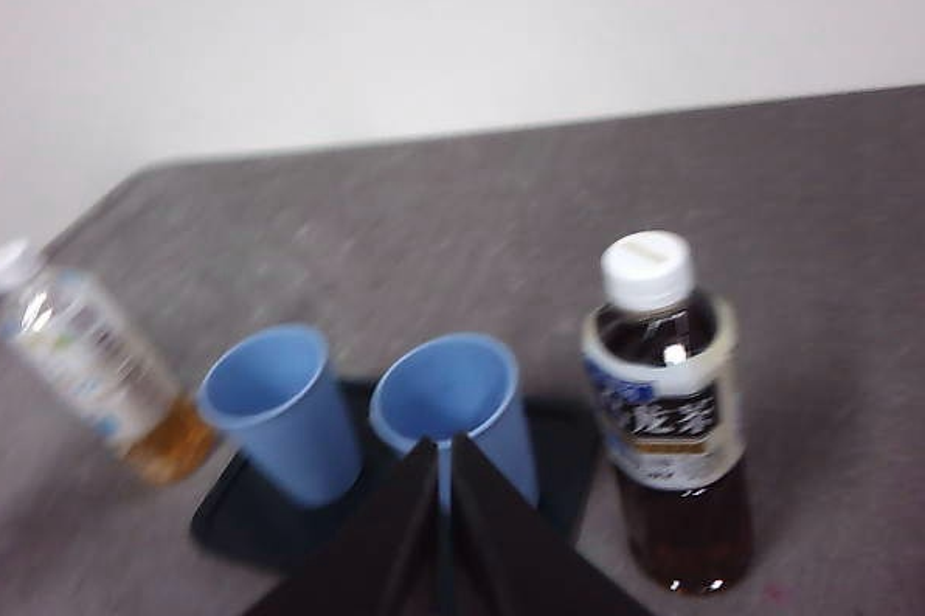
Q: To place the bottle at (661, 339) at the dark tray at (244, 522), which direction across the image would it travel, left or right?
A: left
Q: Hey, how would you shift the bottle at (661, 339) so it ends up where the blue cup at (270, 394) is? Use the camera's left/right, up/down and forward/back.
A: left by 8.0 inches, down by 2.1 inches and forward by 7.9 inches
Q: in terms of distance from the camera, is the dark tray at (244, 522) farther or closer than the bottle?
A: farther
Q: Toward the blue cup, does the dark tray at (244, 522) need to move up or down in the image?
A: up
